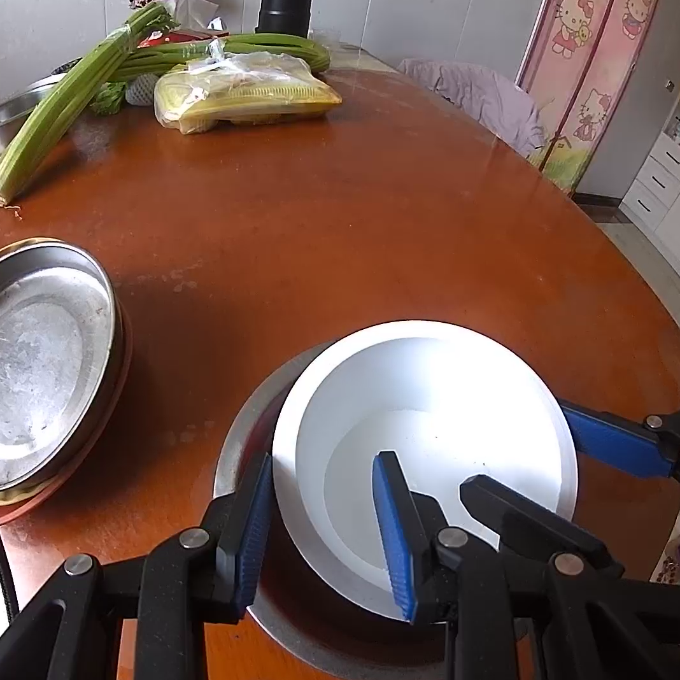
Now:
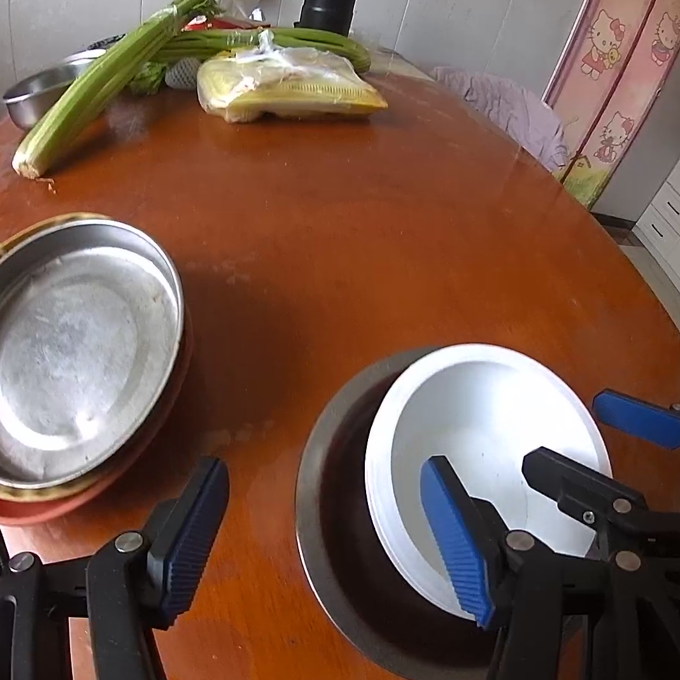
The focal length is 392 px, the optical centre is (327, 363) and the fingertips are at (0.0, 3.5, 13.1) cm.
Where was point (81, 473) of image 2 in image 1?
[29, 475]
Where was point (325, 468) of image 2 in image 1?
[241, 463]
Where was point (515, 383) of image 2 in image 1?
[452, 357]
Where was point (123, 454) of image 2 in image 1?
[70, 457]
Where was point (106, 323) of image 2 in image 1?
[57, 338]
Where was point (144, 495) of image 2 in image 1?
[97, 497]
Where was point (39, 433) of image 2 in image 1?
[2, 444]
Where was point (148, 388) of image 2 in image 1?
[88, 395]
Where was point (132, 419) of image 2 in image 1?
[72, 424]
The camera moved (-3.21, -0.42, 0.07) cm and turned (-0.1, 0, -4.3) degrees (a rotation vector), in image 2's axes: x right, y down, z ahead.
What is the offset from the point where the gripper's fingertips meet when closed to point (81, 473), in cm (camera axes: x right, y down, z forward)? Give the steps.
In image 1: (29, 475)
Lens distortion: too large to triangulate
Depth by eye ~ 11.8 cm
Right of the camera ~ -8.9 cm
Down from the camera ~ 4.0 cm
Offset = (right, down, depth) - fingertips = (-8.9, 4.0, 11.8) - (0.0, 3.5, 13.1) = (-8.9, 0.5, -1.3) cm
Would closing now pinch that exact spot? no
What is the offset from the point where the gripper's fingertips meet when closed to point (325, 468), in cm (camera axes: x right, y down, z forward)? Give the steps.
In image 1: (241, 463)
Lens distortion: small
With the camera's turn undone = (241, 463) rotated by (0.1, 0, 4.3) degrees = (234, 456)
Shift in x = 234 - 325 = -91 px
Pixels from centre = 234 - 327 = -93 px
Depth = (focal length * move right - pixels from centre * move ahead) / shift = (392 * (-3.21) - (-93) * 0.07) / (-91) = (-1258.32 - (-6.51)) / (-91) = -1251.81 / (-91) = 13.8 cm
Right of the camera = (x - centre x) * depth / focal length = (325 - 327) * 13.8 / 392 = -0.1 cm
Down from the camera = (y - centre y) * depth / focal length = (468 - 363) * 13.8 / 392 = 3.7 cm
Offset = (right, down, depth) - fingertips = (-0.1, 3.7, 13.8) - (0.0, 3.5, 13.1) = (-0.1, 0.2, 0.7) cm
Would closing now pinch that exact spot? maybe
